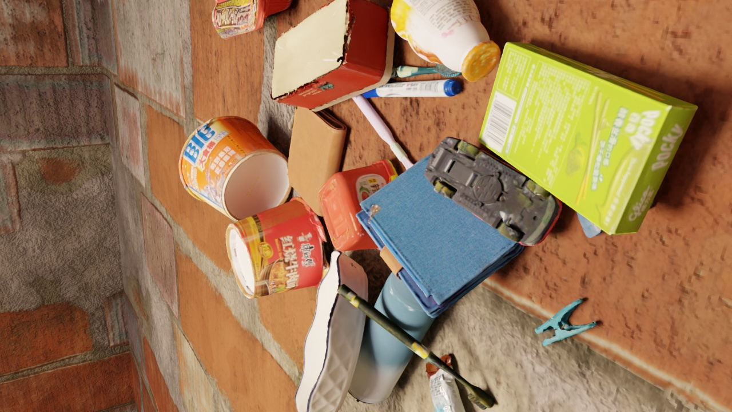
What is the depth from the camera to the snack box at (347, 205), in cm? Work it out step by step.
Edge pixels: (359, 167), (359, 249)
True size parallel to the image plane ≈ 9.1 cm
Apparent size = 249 − 167 = 82 px
Focal length ≈ 520 px
Depth = focal length × true size ÷ apparent size = 520 × 9.1 ÷ 82 = 57.7 cm
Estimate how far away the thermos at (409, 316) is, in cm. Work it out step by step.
Edge pixels: (409, 289), (355, 398)
True size parallel to the image plane ≈ 13.2 cm
Apparent size = √((409 − 355)² + (398 − 289)²) = 122 px
Depth = focal length × true size ÷ apparent size = 520 × 13.2 ÷ 122 = 56.3 cm
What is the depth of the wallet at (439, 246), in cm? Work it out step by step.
Edge pixels: (396, 177), (478, 284)
True size parallel to the image plane ≈ 12.4 cm
Apparent size = √((478 − 396)² + (284 − 177)²) = 135 px
Depth = focal length × true size ÷ apparent size = 520 × 12.4 ÷ 135 = 47.8 cm
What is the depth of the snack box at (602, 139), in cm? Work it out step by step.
Edge pixels: (487, 107), (665, 174)
True size parallel to the image plane ≈ 13.4 cm
Apparent size = √((665 − 487)² + (174 − 107)²) = 190 px
Depth = focal length × true size ÷ apparent size = 520 × 13.4 ÷ 190 = 36.7 cm
